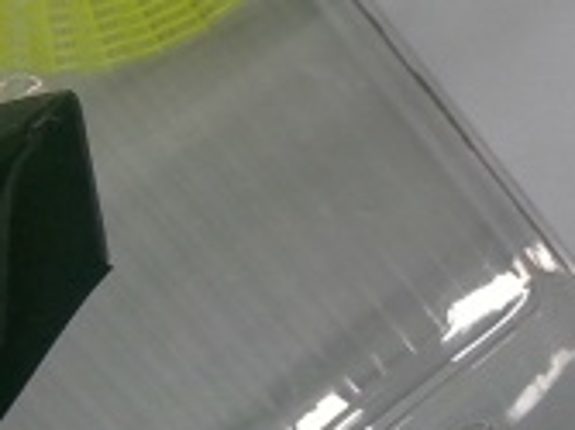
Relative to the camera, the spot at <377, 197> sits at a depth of 20.4cm.
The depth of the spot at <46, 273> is 8.4cm.
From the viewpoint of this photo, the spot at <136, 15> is 18.8cm away.
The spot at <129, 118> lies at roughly 20.6cm from the camera.
